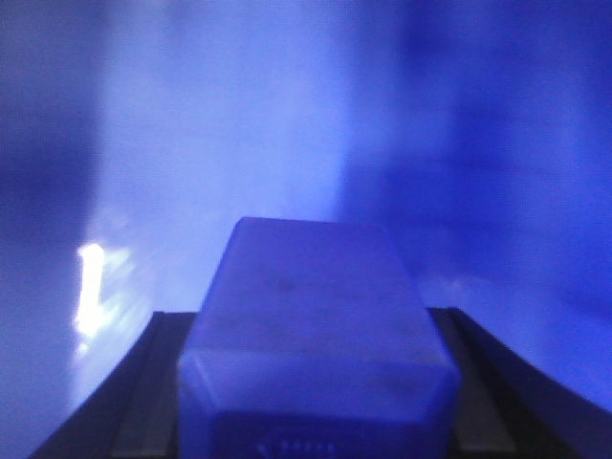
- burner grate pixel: burner grate not found
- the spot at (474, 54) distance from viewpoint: 25.5 centimetres
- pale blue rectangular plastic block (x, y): (311, 335)
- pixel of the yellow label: not in this picture
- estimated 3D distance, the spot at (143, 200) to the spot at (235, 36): 9.4 centimetres
